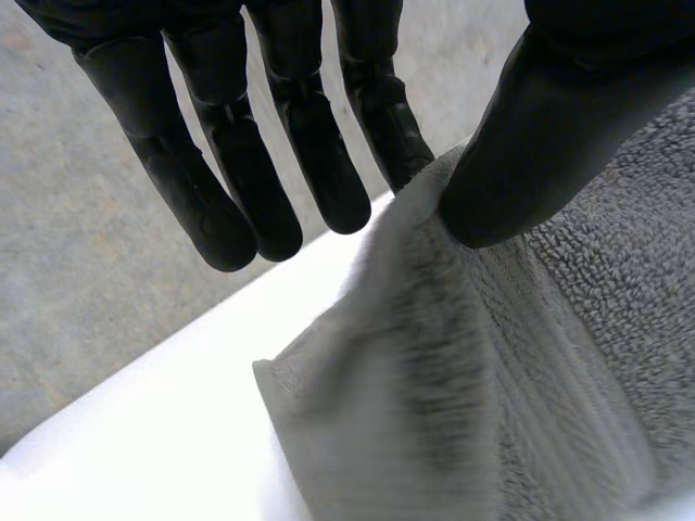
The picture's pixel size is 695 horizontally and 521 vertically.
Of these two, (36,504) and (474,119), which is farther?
(474,119)

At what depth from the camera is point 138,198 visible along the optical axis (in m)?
0.578

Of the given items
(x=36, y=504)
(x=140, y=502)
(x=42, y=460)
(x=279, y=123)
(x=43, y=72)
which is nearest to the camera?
(x=140, y=502)

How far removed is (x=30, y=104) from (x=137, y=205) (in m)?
0.165

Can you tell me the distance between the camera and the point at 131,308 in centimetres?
59.3

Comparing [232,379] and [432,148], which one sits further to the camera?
[432,148]

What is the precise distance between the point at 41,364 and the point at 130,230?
0.209 meters

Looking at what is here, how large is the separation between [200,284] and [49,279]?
188 millimetres

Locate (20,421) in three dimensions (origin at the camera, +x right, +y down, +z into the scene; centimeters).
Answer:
(-43.2, 20.7, 55.5)

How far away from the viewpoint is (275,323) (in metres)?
0.456

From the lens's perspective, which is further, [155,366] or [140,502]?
[155,366]

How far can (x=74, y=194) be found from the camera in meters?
0.547

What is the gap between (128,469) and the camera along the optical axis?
1.073 ft

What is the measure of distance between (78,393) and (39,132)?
1.131 ft

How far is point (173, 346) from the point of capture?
1.834 feet

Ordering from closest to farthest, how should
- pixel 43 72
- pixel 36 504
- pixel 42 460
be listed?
pixel 36 504
pixel 42 460
pixel 43 72

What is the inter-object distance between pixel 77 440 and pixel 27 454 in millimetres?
98

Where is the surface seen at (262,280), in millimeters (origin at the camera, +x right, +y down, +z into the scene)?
(-127, 24, 630)

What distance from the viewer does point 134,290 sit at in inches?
23.28

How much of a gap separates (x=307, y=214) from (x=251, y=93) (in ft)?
0.646

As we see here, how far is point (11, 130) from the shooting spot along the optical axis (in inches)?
20.14

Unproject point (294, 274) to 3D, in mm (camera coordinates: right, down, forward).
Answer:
(-74, 14, 587)

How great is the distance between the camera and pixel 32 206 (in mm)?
530
